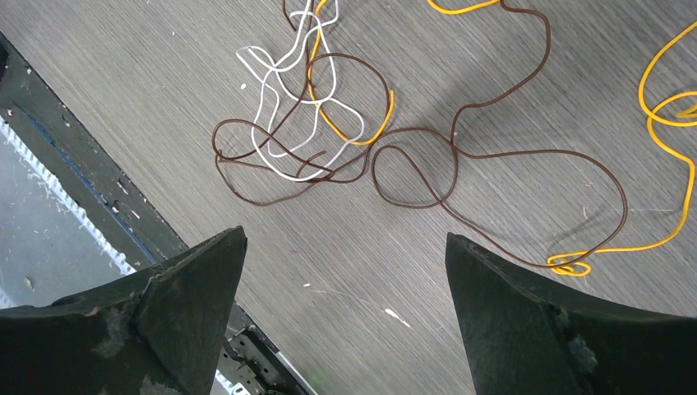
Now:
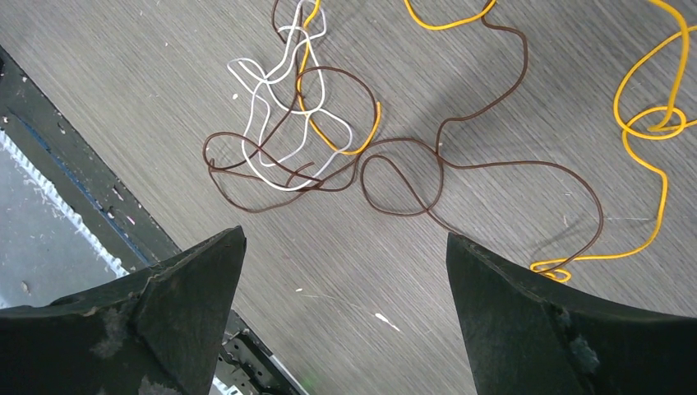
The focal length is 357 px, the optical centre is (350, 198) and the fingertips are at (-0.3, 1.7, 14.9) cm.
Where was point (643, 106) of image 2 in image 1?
[669, 91]
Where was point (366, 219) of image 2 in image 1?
[376, 211]
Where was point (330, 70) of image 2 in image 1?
[341, 57]
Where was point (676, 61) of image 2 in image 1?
out of view
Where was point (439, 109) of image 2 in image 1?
[454, 97]
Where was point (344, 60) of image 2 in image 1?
[356, 48]
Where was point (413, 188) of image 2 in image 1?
[427, 180]
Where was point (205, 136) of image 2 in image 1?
[212, 125]
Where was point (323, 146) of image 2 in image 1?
[333, 137]
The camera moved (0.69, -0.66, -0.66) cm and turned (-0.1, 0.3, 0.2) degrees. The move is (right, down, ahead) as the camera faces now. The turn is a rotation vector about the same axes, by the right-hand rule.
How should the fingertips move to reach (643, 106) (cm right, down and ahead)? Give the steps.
Same point in image 1: (669, 91)
Lens distortion: small
With the camera's turn undone = (669, 91) rotated by (0.1, -0.3, -0.2) degrees = (665, 90)
Disparity in x = 665 − 643 = 22 px
Pixels from centre = 665 − 350 = 315 px
Depth = (focal length × move right − pixels from centre × move ahead) / disparity = (357 × 0.69 − 315 × (-0.66)) / 22 = (246.33 − (-207.9)) / 22 = 454.23 / 22 = 20.6 cm
Right of the camera ≈ 17.1 cm
Down from the camera ≈ -5.4 cm
From the fingertips = (right, down, depth) − fingertips = (17.1, -5.4, 20.6) − (-0.3, 1.7, 14.9) = (17.4, -7.1, 5.7) cm
Between the fingers? no
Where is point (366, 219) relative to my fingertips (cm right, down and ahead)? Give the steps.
Same point in image 1: (376, 211)
Lens distortion: small
With the camera's turn undone = (376, 211) rotated by (0.1, -0.3, -0.2) degrees = (374, 210)
Disparity in y = 210 − 219 = -9 px, too small to triangulate
Depth ≈ 29.0 cm
Right of the camera = (x − centre x) × depth / focal length = (366 − 350) × 29.0 / 357 = 1.3 cm
Down from the camera = (y − centre y) × depth / focal length = (219 − 198) × 29.0 / 357 = 1.7 cm
From the fingertips = (right, down, depth) − fingertips = (1.3, 1.7, 29.0) − (-0.3, 1.7, 14.9) = (1.6, 0.0, 14.1) cm
Between the fingers? no
